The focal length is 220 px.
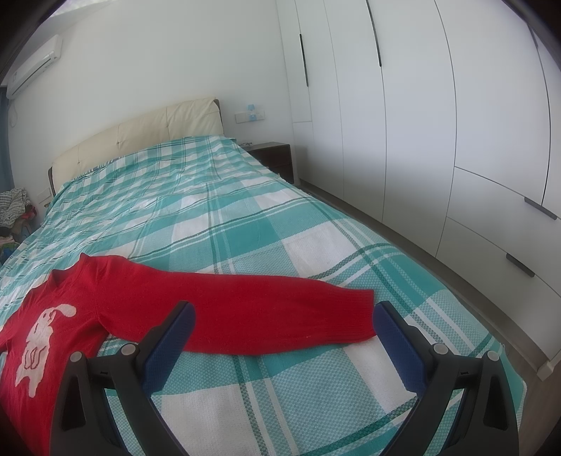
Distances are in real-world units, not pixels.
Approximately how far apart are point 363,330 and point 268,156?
1.544m

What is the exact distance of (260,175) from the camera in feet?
2.145

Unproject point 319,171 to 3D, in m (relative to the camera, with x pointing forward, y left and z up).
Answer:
(1.679, -0.306, 0.450)

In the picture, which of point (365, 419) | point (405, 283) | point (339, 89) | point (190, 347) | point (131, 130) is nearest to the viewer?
point (365, 419)

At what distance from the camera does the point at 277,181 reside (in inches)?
21.30

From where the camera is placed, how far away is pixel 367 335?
0.168 m

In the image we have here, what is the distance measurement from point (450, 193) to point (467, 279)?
36.6 cm

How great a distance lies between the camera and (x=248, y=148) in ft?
5.285

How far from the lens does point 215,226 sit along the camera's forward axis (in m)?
0.375

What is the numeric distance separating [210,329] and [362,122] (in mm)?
1214

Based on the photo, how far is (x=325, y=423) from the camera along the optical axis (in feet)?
0.355

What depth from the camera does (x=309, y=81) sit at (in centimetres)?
136.9

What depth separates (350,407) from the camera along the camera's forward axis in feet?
0.374

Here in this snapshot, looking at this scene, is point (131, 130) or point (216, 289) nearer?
point (216, 289)

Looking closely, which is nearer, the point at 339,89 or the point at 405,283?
the point at 405,283

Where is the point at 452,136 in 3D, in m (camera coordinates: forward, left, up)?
(0.572, -0.643, 0.361)

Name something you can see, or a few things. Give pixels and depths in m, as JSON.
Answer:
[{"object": "white wardrobe", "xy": [439, 122], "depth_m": 0.607}]

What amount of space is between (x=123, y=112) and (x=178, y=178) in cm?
117.8
